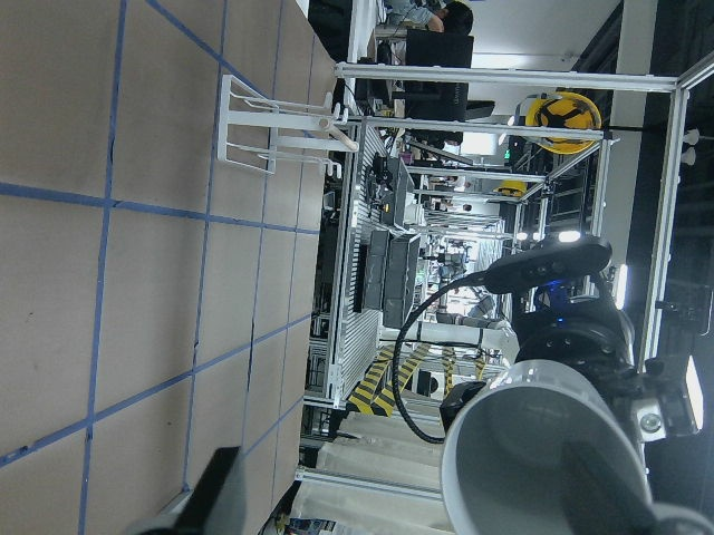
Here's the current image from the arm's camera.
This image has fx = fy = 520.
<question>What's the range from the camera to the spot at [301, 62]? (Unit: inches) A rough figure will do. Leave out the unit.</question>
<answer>46</answer>
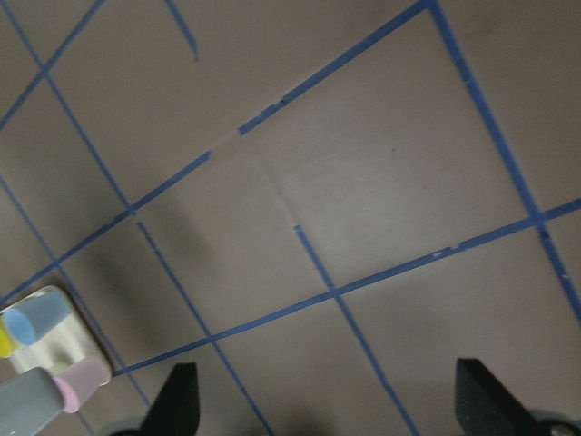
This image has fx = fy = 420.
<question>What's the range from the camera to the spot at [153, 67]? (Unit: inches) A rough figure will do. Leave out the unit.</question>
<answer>21</answer>
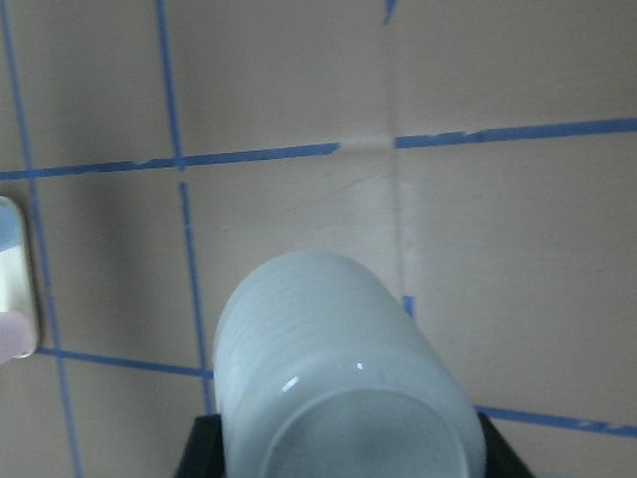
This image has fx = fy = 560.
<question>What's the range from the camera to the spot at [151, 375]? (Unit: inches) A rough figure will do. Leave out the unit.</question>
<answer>26</answer>
